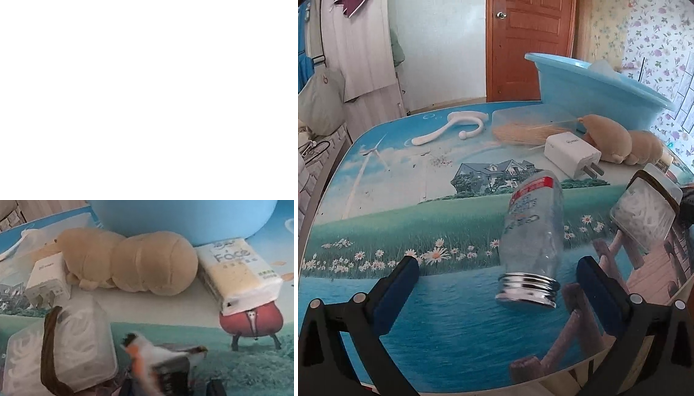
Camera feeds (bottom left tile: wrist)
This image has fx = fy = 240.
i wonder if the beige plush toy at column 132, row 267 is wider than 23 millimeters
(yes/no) yes
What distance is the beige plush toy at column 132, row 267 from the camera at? 150 millimeters
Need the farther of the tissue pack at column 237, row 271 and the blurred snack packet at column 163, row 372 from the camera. the tissue pack
